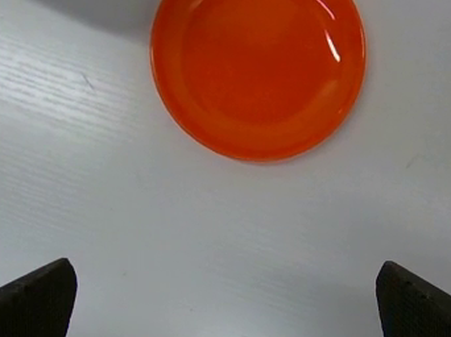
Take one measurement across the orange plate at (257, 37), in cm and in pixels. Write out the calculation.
True size ≈ 15.0 cm
Edges: (150, 51), (364, 51)
Size in pixels = 364 − 150 = 214 px
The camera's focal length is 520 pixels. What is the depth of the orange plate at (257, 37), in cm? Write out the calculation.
Depth = focal length × true size / size in pixels = 520 × 15.0 / 214 = 36.4 cm
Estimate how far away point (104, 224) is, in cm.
37.6
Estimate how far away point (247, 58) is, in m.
0.368
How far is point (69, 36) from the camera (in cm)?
36.2
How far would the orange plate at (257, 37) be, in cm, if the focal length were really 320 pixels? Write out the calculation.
Depth = focal length × true size / size in pixels = 320 × 15.0 / 214 = 22.4 cm
